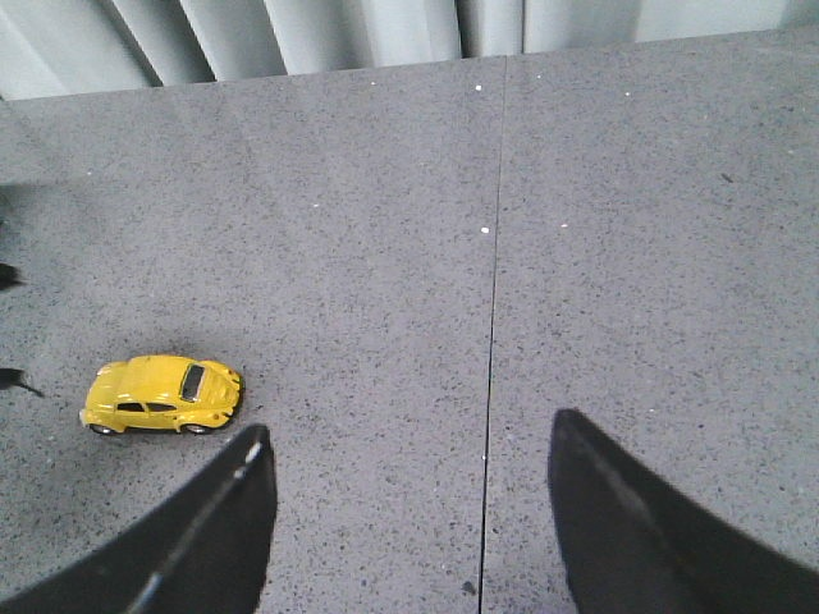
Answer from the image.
The sideways correction needed to align the end effector with the yellow beetle at column 177, row 393 is 14.8 centimetres left.
The approach depth from the fingertips to the yellow beetle at column 177, row 393 is about 25.1 centimetres.
